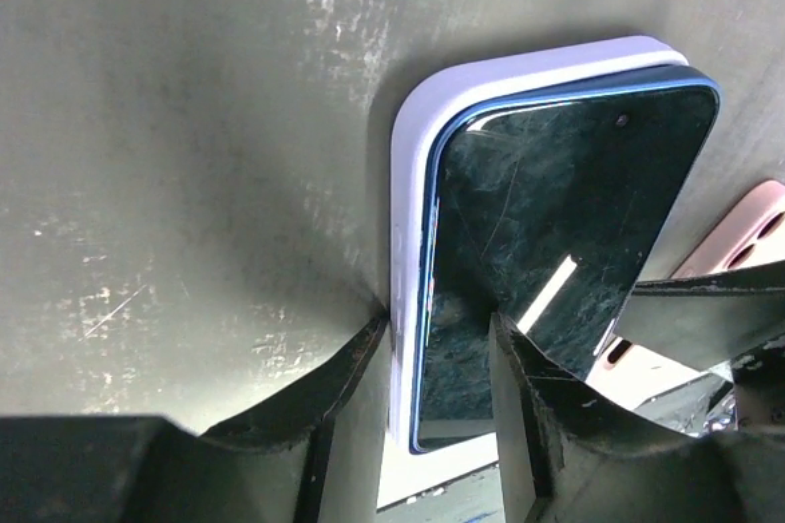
Give the lateral move that would center the gripper on the pink phone case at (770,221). In centimetres, please. A rough figure will do. Spell it out.
=> Right fourteen centimetres.
What's the approach-axis offset to the pink phone case from the fingertips? In centimetres, please. A rough figure will do. Spell it out.
=> Eight centimetres.
